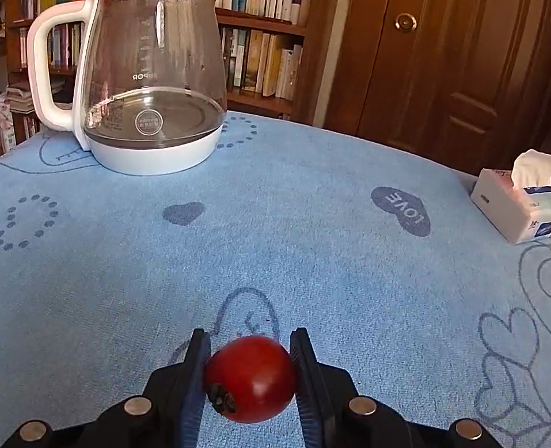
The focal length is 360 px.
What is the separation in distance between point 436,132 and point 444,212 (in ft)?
3.166

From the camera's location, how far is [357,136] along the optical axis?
1.303m

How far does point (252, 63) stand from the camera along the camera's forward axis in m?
1.112

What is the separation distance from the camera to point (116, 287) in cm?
21.0

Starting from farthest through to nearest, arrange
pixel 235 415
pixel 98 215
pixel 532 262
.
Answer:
pixel 532 262 → pixel 98 215 → pixel 235 415

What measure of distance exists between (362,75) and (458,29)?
404 mm

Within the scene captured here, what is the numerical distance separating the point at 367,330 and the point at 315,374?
0.139m

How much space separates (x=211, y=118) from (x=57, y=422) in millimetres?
290

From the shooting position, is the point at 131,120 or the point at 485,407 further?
the point at 131,120

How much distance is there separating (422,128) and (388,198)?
98.3 cm

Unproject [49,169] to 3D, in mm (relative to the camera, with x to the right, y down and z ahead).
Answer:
(-220, -58, 294)

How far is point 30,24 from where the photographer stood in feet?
4.090

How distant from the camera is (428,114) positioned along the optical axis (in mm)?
1157

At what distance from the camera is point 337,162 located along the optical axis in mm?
400

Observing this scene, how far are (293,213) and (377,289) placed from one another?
0.099 m

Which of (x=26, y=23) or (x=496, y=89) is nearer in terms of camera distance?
(x=496, y=89)

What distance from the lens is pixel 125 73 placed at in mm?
279

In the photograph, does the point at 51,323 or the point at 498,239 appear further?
the point at 498,239

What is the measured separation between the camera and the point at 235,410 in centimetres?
10.1

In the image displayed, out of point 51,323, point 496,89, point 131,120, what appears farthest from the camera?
point 496,89

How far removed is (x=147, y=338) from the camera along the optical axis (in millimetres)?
188

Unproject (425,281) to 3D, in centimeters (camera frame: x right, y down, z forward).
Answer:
(12.3, 4.5, 26.7)

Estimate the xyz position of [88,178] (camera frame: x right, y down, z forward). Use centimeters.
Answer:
(-17.3, -4.5, 29.6)
